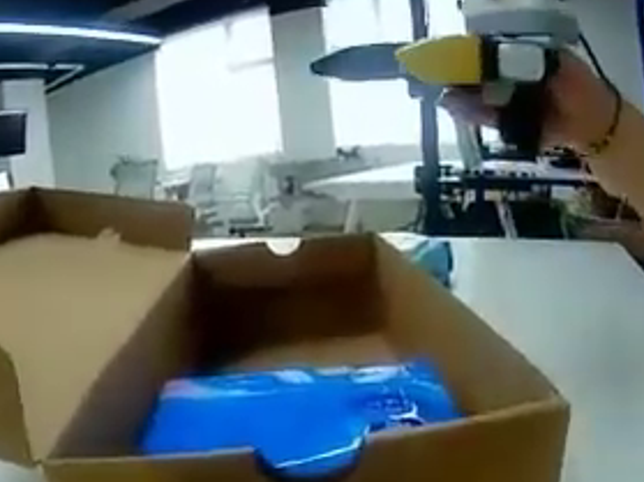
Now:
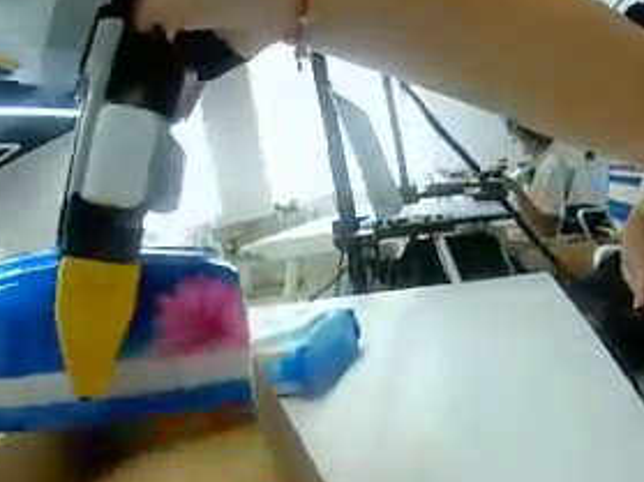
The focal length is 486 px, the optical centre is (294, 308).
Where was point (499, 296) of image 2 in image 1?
[576, 256]
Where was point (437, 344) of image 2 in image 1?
[522, 289]
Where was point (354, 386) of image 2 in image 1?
hidden
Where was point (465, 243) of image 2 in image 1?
[525, 211]
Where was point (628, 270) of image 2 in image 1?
out of view
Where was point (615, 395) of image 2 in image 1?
out of view
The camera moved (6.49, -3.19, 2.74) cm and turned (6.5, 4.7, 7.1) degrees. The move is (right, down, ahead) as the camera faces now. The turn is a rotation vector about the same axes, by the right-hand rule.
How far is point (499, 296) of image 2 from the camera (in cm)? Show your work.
Same point in image 1: (576, 256)
Lens distortion: too large to triangulate
Estimated depth: about 64.6 cm
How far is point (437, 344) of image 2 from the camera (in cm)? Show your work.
Same point in image 1: (522, 289)
Lens distortion: too large to triangulate
Estimated depth: about 52.0 cm
